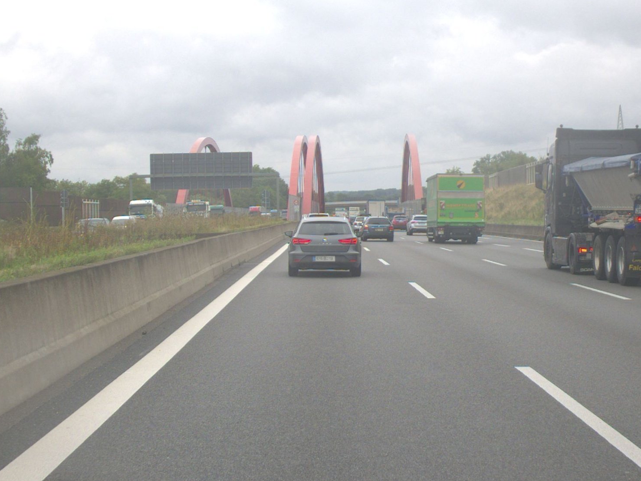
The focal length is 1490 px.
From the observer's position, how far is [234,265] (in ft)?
116

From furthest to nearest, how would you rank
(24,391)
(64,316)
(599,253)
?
1. (599,253)
2. (64,316)
3. (24,391)

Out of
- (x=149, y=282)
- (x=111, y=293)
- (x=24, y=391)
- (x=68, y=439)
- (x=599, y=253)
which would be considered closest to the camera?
(x=68, y=439)

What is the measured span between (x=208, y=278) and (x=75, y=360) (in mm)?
14380

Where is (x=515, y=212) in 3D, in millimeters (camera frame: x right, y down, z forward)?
(10270, -1458, 78320)

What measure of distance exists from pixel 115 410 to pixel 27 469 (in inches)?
104

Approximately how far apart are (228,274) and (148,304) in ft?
43.3

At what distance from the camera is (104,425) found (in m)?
10.6

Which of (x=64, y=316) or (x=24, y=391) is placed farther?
(x=64, y=316)

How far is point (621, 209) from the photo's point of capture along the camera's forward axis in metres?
35.7

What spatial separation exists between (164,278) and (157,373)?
796 cm

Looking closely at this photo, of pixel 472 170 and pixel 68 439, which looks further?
pixel 472 170

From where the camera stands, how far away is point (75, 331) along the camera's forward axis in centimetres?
1416

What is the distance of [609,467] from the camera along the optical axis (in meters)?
8.85

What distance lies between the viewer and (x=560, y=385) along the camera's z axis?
13140mm

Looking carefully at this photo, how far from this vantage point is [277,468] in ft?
29.2

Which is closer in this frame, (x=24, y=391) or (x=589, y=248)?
(x=24, y=391)

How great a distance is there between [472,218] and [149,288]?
59.2m

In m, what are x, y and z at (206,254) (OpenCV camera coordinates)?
(-2.24, 0.27, 29.24)

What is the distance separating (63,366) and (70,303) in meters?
1.18

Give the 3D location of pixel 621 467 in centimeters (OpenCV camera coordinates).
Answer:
(181, 136, 894)

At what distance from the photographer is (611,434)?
10.3 m

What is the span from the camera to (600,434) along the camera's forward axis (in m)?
10.2
